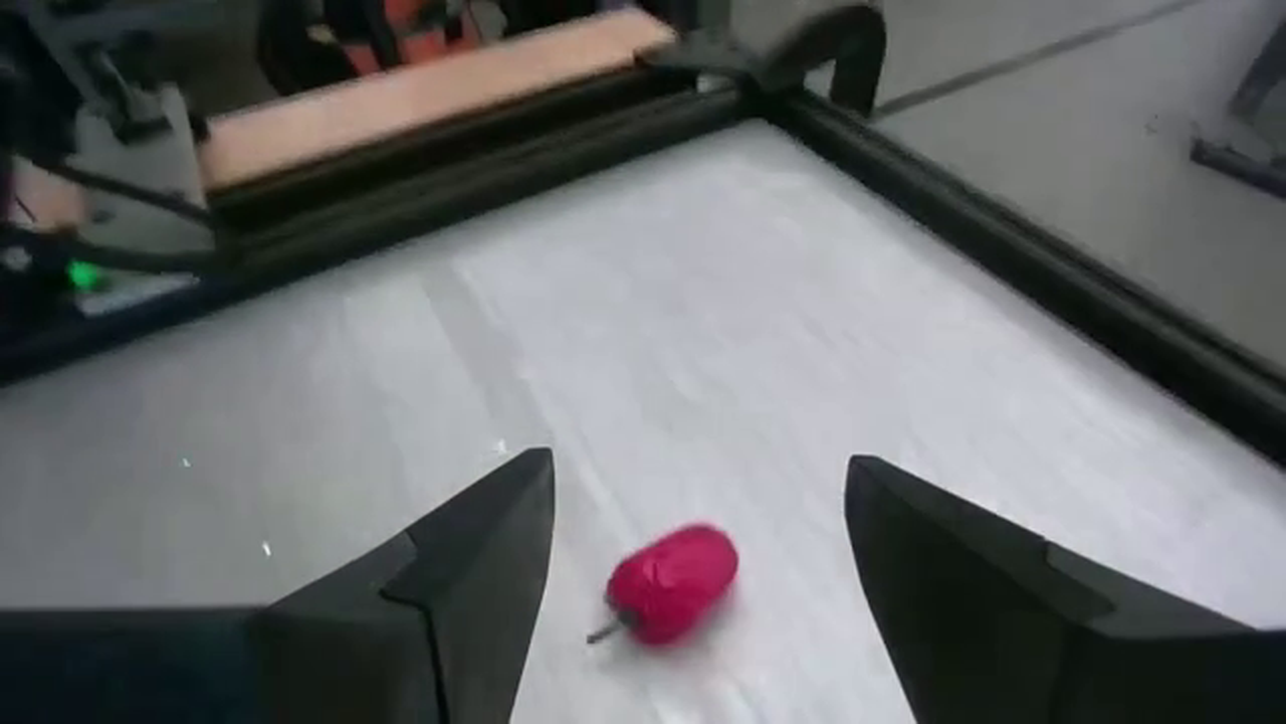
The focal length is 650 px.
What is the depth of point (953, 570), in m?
0.076
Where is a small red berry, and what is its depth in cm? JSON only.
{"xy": [674, 584], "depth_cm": 17.5}
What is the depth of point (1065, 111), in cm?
190.0
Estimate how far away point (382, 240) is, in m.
0.303
